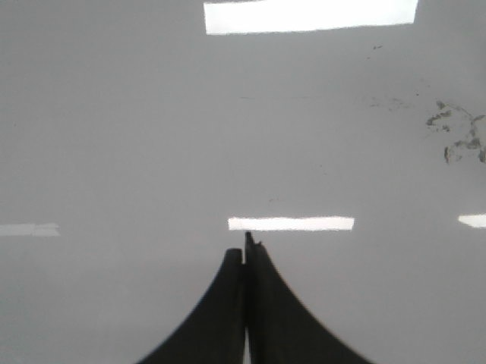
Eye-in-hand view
Q: Estimate how much forward motion is left before the fingertips draw even with the board @ (113,114).
A: Approx. 25.5 cm
Q: To get my fingers lined up with the board @ (113,114), which way and how far do I move sideways?
A: Left by 12.6 cm
